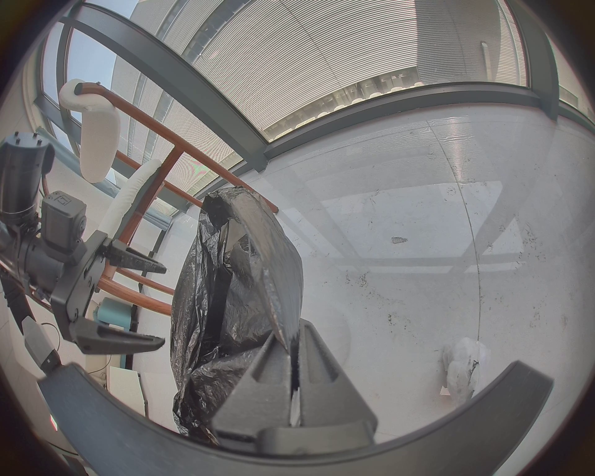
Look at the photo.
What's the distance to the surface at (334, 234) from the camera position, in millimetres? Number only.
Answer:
417
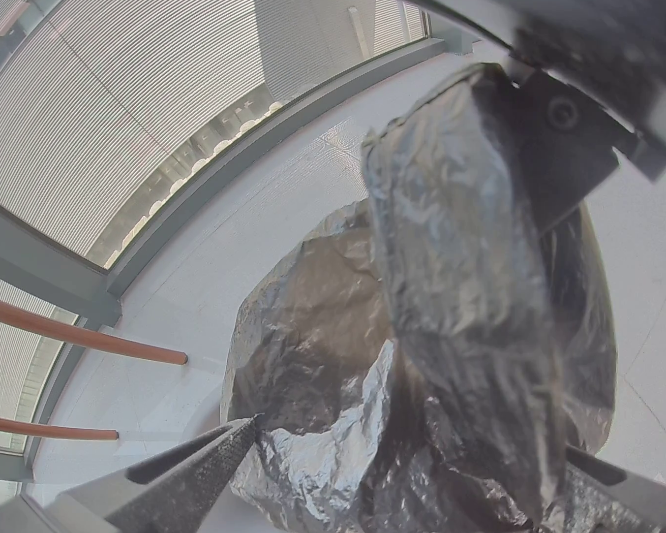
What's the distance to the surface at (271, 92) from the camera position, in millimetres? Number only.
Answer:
708
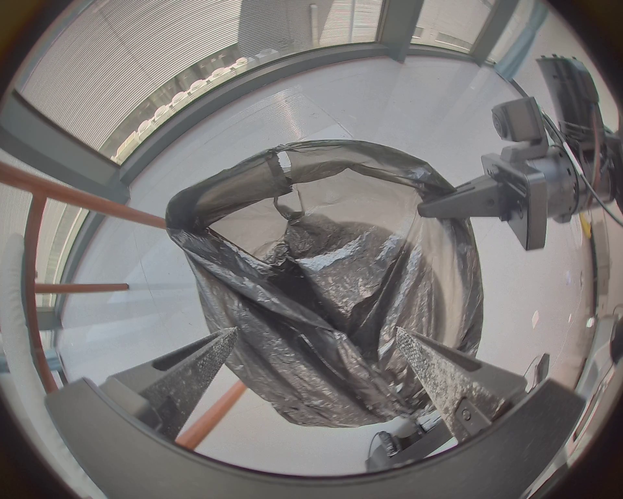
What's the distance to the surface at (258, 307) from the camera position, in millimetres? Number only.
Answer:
125
